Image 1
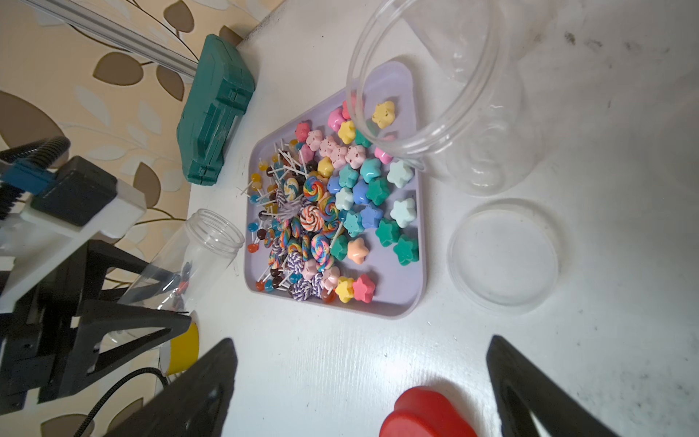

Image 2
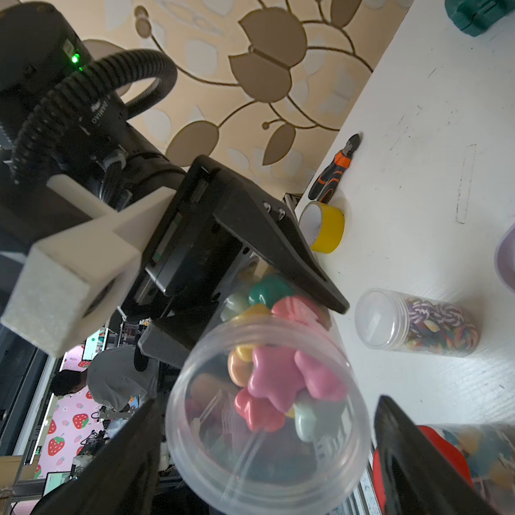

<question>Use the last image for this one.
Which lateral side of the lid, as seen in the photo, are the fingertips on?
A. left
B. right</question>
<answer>A. left</answer>
